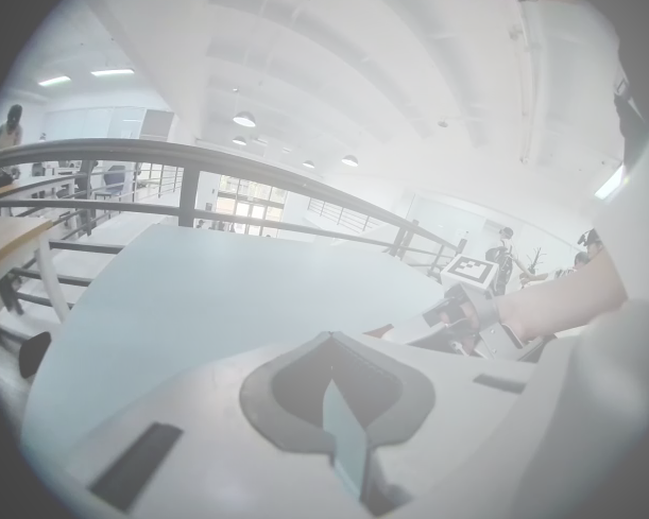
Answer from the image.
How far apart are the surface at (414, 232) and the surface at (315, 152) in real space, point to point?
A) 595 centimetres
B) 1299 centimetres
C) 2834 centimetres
A)

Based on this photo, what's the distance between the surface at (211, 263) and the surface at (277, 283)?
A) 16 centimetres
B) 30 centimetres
A)

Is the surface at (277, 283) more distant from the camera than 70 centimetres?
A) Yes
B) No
B)

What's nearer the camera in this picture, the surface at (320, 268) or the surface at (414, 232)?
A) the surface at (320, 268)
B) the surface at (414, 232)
A)

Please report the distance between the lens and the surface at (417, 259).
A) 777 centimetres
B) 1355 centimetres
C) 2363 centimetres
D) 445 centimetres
D)

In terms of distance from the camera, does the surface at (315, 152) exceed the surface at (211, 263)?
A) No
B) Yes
B)

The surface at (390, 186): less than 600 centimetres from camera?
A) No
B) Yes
B)

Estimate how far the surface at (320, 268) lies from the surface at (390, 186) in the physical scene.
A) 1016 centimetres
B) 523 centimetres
B)

